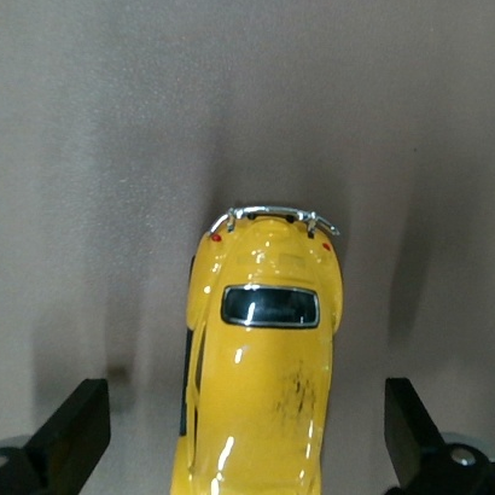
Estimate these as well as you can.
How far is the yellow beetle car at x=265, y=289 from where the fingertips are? 6 cm.
